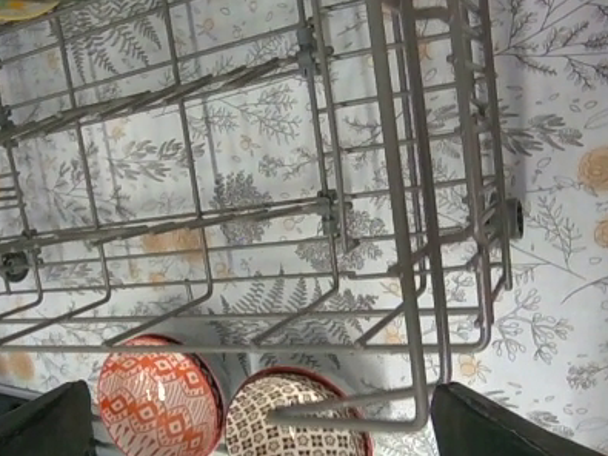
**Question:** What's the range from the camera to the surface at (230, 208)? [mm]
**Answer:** 504

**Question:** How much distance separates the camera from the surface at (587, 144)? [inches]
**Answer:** 15.4

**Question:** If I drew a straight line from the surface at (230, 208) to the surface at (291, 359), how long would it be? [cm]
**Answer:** 13.8

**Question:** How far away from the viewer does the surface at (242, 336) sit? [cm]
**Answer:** 52.5

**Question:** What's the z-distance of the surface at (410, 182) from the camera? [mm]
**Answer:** 431

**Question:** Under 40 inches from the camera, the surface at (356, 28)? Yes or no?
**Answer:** Yes

